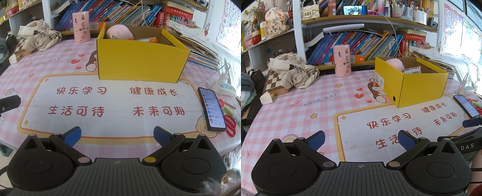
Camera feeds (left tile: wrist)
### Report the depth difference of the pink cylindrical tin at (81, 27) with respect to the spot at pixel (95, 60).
6.3 cm

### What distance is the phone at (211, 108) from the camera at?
24.0 cm

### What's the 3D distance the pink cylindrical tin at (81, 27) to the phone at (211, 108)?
60.8 cm

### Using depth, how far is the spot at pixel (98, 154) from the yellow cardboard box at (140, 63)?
22.4 cm

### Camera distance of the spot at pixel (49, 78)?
30.8 cm

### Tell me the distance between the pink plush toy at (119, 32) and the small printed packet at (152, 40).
10.4 cm

